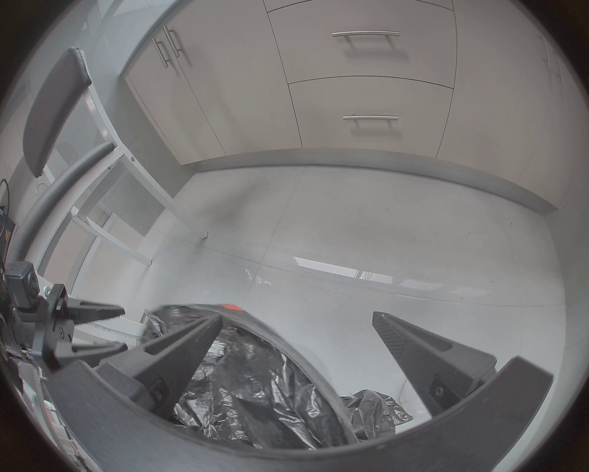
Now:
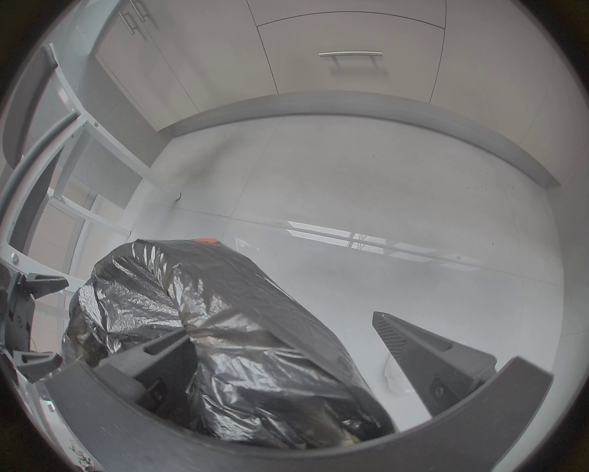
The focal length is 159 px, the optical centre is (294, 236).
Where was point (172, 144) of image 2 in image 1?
[195, 179]
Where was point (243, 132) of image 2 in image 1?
[267, 179]
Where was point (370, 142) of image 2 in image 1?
[383, 196]
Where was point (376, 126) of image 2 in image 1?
[388, 179]
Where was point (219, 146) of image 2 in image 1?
[245, 190]
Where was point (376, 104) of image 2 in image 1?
[388, 159]
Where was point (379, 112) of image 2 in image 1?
[390, 166]
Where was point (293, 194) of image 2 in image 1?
[318, 246]
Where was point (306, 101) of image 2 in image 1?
[325, 154]
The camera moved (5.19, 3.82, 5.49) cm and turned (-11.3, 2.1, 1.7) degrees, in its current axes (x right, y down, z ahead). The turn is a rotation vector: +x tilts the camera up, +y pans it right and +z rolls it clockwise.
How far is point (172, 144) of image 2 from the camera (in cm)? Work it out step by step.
Same point in image 1: (195, 179)
Lens distortion: too large to triangulate
Depth ~ 71.6 cm
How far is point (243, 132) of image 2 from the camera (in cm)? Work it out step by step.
Same point in image 1: (267, 179)
Lens distortion: too large to triangulate
Depth ~ 54.5 cm
